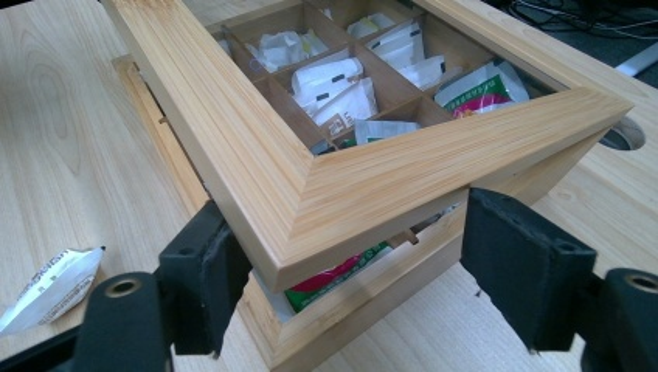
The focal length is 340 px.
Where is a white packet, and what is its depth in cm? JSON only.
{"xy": [56, 290], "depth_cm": 19.4}
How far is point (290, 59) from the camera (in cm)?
25.8
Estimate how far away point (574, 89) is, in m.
0.191
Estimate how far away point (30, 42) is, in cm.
36.8
